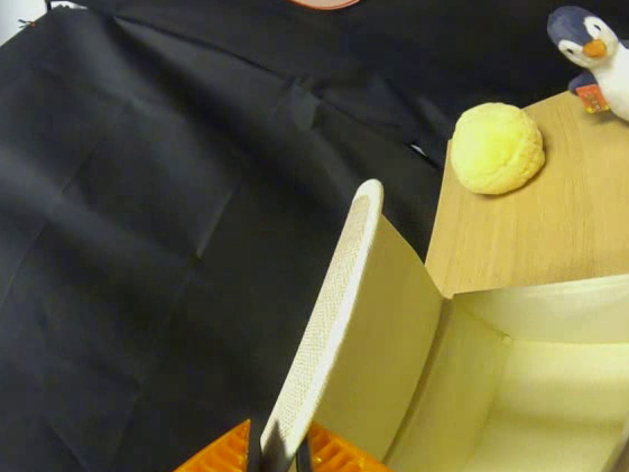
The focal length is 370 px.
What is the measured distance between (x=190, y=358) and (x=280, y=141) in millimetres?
633

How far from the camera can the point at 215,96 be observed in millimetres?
847

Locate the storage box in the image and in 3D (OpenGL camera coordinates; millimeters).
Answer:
(551,392), at (263, -180, -301)

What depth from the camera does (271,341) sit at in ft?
2.651

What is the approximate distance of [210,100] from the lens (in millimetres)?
846

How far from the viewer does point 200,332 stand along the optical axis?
2.396 feet

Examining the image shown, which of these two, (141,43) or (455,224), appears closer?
(455,224)

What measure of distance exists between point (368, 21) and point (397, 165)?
463mm

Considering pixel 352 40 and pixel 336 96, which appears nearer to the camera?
pixel 352 40

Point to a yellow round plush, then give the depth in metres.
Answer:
(497, 148), 0.474 metres

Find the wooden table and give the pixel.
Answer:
[618, 202]

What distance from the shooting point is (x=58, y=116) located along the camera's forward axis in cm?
66.0

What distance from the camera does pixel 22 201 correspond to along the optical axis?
0.590m

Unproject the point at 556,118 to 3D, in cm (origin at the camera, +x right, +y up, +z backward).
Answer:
(42.4, 24.4, -50.4)

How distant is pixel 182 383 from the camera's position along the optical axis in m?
0.683

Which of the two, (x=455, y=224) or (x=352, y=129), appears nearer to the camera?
(x=455, y=224)

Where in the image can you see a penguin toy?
(618, 73)

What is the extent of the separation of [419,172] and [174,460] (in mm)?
1056

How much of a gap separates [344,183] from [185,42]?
0.609 meters

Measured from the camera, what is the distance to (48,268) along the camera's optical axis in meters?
0.596

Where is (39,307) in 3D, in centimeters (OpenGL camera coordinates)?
(-54.0, -15.1, -56.7)
